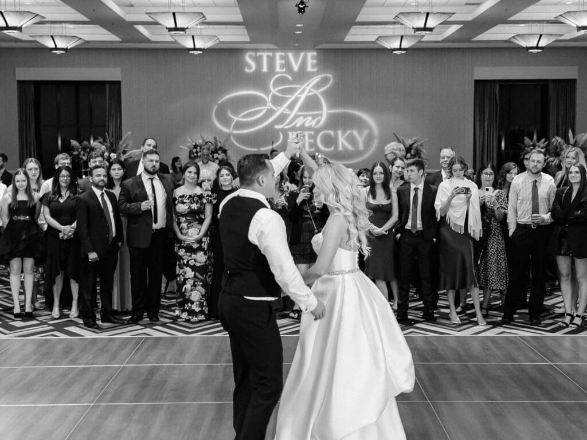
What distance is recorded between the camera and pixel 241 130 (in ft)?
46.4

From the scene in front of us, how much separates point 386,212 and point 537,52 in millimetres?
9664

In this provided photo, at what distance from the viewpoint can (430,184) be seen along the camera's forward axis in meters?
7.16

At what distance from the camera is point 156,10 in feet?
37.9

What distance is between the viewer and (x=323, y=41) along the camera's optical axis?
13281 millimetres

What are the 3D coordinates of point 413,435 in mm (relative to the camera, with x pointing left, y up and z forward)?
(-645, -1164, 3475)

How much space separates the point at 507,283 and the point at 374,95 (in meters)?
8.53

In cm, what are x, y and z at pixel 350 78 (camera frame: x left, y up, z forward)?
(-126, 313, 1423)

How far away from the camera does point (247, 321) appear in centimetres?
295

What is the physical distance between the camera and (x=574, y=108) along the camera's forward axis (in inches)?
564

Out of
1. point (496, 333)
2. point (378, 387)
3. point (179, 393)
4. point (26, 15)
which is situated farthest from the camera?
point (26, 15)

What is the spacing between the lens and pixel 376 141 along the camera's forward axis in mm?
14242

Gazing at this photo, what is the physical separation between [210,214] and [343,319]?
329 cm

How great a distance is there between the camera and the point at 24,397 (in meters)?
4.09

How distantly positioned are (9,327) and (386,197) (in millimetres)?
3866

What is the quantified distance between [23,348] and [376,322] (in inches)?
132

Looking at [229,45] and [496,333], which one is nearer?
[496,333]

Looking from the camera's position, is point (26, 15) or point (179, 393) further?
point (26, 15)

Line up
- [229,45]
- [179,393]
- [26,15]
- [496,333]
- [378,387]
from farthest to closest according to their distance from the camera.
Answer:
[229,45], [26,15], [496,333], [179,393], [378,387]

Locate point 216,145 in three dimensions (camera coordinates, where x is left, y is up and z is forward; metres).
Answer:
(1.24, 1.19, 10.35)

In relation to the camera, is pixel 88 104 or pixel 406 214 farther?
pixel 88 104

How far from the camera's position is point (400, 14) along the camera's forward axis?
374 inches

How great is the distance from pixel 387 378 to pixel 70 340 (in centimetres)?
332
